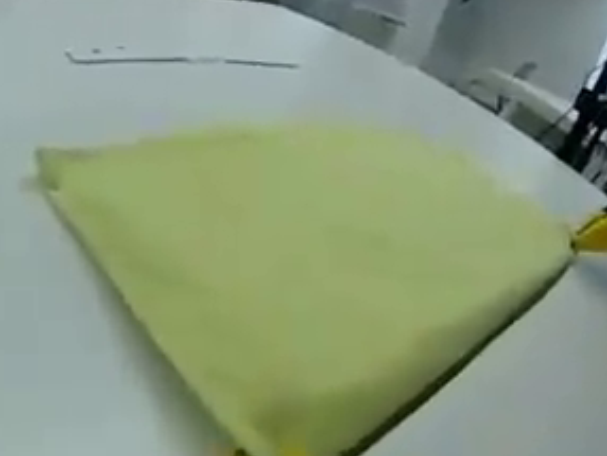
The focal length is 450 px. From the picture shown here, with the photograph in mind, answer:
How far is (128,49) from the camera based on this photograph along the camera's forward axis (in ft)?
1.503

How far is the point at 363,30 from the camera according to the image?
3.559 meters

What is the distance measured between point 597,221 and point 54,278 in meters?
0.415

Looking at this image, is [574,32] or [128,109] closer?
[128,109]

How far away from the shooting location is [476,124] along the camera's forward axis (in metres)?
0.664

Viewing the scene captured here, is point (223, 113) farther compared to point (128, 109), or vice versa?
point (223, 113)

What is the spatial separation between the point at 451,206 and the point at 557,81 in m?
4.545

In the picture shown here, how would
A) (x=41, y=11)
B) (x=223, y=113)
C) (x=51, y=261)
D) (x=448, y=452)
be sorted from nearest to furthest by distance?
1. (x=448, y=452)
2. (x=51, y=261)
3. (x=223, y=113)
4. (x=41, y=11)

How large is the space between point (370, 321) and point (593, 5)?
15.982 feet

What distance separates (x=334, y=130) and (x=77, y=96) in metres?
0.218

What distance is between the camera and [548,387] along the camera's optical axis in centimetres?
20.5

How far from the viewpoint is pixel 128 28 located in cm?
55.2

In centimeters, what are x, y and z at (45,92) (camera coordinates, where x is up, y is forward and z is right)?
(11.9, 31.7, -21.0)

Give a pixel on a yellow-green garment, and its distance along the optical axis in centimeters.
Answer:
[306, 266], 20.4 centimeters

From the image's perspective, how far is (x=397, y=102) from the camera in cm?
58.7

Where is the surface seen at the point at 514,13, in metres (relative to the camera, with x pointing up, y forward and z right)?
(2.289, 3.960, 2.244)

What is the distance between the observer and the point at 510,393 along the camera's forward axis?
192mm

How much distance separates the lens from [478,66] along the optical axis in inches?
172.79
